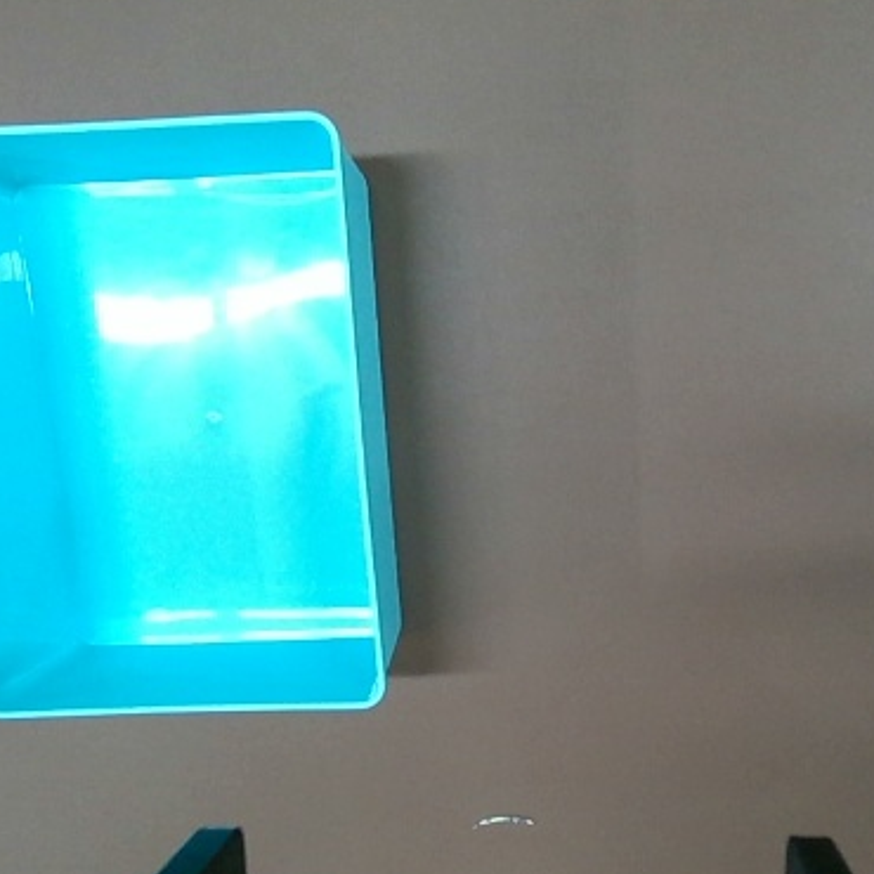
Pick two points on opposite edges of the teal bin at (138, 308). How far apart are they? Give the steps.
Real size ≈ 32.1 cm
Opposite edges: (117, 123), (162, 710)
Size in pixels = √((162 - 117)² + (710 - 123)²) = 589 px
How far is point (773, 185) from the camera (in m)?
0.557
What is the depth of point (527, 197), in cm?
56.0
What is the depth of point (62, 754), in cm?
64.1
